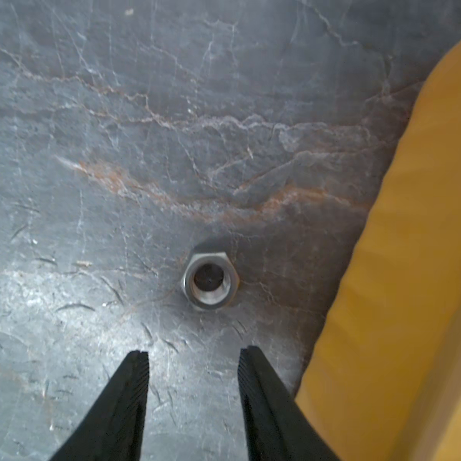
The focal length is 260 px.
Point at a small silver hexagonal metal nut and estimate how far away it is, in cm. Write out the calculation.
Position in the image: (211, 281)
Edge pixels: (181, 281), (239, 280)
Apparent size = √((239 - 181)² + (281 - 280)²) = 58 px
True size ≈ 2.6 cm
Depth = focal length × true size / apparent size = 260 × 2.6 / 58 = 11.7 cm
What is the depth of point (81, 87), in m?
0.112
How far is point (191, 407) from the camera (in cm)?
12.9
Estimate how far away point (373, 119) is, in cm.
11.7
